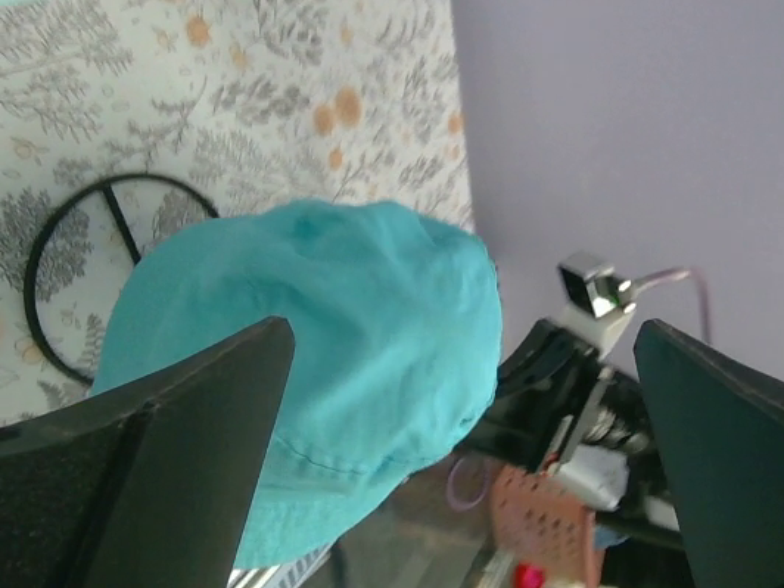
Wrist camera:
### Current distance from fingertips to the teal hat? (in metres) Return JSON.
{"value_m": 0.113}

